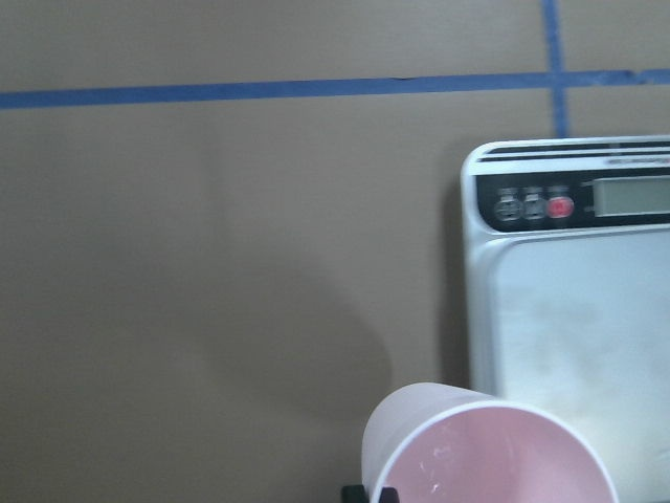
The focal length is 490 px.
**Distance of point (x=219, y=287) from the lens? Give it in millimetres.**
approx. 279 millimetres

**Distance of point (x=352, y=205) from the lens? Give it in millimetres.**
approx. 287 millimetres

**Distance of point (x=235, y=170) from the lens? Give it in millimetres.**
approx. 284 millimetres

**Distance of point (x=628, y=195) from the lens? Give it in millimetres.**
approx. 280 millimetres

